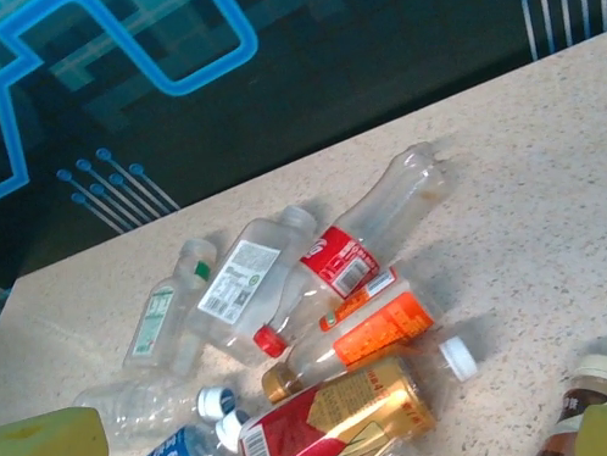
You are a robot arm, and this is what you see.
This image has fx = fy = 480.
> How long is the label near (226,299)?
Around 8.3 cm, longest side.
